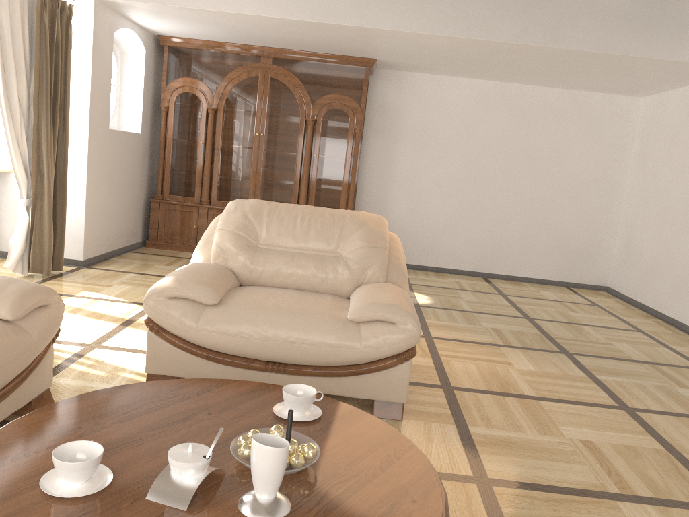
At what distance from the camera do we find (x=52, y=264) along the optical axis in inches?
196

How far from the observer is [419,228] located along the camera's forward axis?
720 centimetres

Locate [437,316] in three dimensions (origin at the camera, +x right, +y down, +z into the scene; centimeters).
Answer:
(77, 48, 497)

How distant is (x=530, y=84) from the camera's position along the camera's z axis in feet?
22.5

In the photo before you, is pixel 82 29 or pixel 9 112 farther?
pixel 82 29

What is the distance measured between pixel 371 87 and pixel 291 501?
20.3 feet

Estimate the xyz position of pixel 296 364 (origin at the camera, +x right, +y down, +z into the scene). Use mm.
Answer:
(-226, 497, 2799)

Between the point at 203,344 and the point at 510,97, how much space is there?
17.7ft

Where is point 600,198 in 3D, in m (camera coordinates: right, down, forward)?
(3.03, -0.71, 7.07)

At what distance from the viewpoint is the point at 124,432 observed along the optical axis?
5.20ft

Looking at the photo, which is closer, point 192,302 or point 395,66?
point 192,302

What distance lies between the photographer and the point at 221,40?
6.30 metres

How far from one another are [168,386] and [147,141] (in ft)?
17.0

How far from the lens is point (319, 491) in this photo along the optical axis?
4.62 feet

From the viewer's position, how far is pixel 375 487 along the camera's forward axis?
57.1 inches

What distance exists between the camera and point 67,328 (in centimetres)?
362

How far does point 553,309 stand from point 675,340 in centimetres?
108

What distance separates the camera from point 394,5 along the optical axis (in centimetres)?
492

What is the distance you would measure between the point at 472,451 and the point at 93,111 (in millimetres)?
4343

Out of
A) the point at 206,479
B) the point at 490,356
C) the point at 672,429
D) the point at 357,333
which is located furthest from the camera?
the point at 490,356

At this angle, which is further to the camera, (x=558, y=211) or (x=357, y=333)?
(x=558, y=211)

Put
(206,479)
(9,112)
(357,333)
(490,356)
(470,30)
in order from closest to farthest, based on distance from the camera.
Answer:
(206,479) < (357,333) < (490,356) < (9,112) < (470,30)

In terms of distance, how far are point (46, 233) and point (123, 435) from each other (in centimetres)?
367
